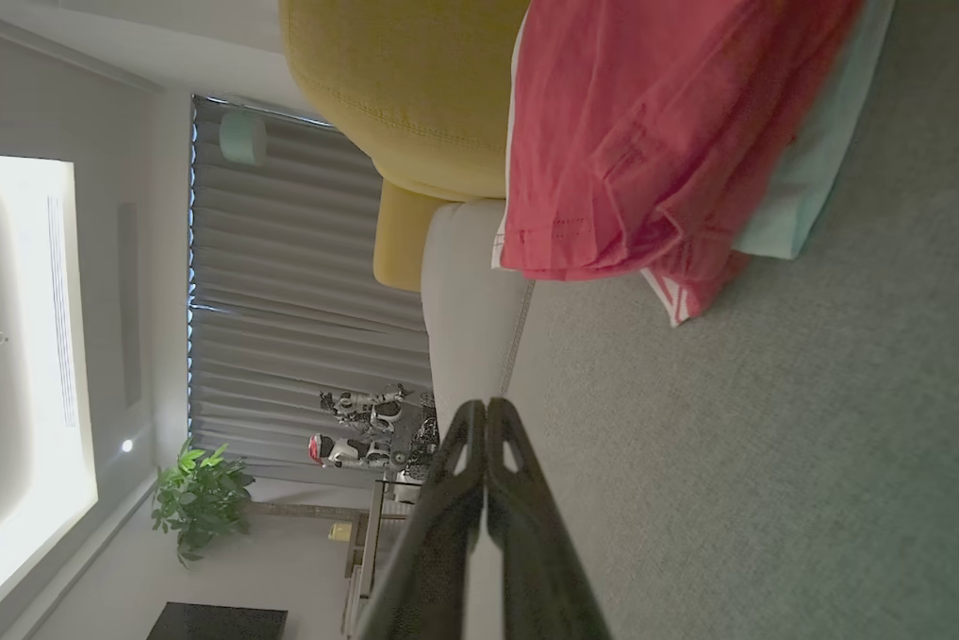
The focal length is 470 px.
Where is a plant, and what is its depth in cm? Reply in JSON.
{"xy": [202, 496], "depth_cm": 327.7}
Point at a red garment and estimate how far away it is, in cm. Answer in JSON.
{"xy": [667, 88], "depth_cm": 12.6}
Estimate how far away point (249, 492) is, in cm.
375.8
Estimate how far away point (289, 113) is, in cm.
317.3
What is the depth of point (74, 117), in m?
2.497
